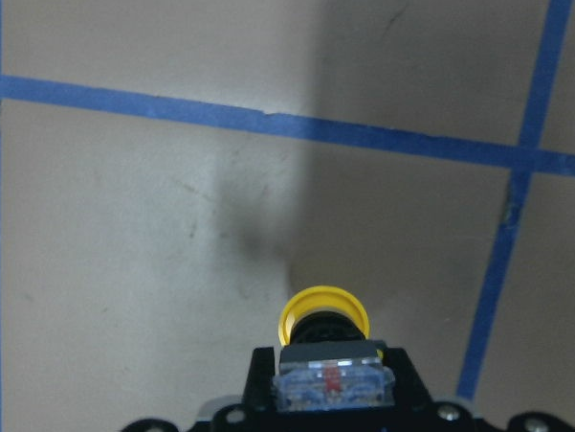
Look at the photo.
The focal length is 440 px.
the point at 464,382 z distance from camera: 9.7 in
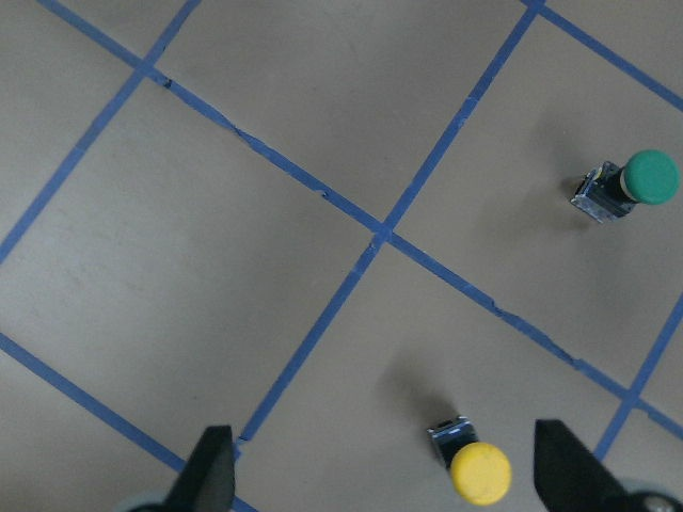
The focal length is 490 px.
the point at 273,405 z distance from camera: 15.2 in
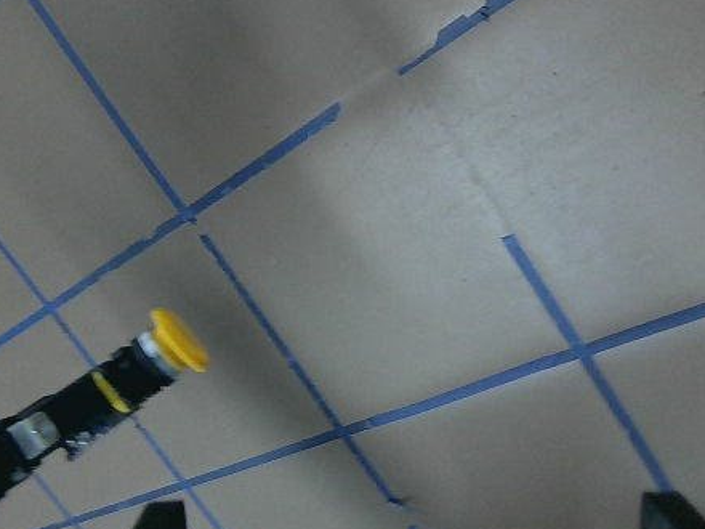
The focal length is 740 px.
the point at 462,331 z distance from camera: 22.4 in
